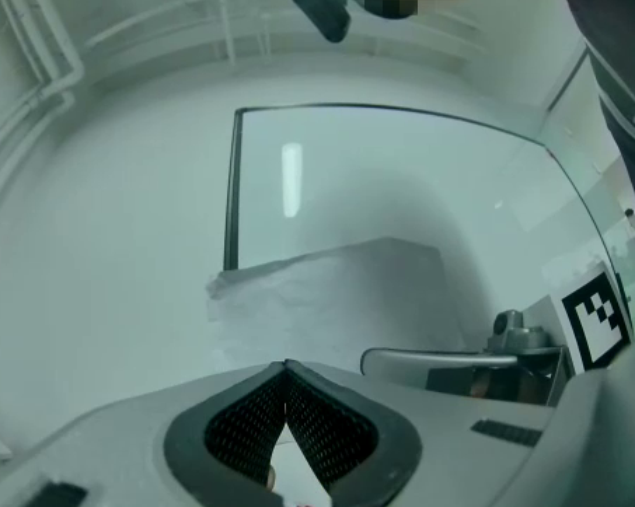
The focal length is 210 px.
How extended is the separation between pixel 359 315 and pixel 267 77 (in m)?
1.570

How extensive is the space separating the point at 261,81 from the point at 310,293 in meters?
1.466

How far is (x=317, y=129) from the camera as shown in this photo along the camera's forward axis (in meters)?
0.408

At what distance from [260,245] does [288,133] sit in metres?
0.260

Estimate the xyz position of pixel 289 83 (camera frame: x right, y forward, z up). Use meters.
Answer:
(-0.132, 1.112, 1.061)

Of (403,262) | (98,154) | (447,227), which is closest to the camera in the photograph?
(403,262)

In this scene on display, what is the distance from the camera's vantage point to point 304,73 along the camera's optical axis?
3.965ft

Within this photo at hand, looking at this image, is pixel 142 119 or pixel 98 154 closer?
pixel 98 154

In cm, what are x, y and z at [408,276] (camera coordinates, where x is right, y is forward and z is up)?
(11.3, 25.9, -2.8)

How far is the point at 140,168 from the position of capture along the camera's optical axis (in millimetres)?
694

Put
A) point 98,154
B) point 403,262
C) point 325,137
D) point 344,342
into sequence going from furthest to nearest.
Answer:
point 98,154 → point 325,137 → point 403,262 → point 344,342

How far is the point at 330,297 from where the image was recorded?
247 millimetres

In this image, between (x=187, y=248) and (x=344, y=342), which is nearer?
(x=344, y=342)

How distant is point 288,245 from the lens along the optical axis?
0.283 meters

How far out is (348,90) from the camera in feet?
3.662

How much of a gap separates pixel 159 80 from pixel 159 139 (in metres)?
1.113

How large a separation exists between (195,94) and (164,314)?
1397 millimetres

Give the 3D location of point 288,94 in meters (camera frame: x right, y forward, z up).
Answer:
(-0.132, 1.030, 0.898)

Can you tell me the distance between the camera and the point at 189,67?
1.284 m

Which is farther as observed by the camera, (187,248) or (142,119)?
(142,119)

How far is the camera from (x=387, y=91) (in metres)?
1.176

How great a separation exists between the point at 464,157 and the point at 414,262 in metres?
0.362

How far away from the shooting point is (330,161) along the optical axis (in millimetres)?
365
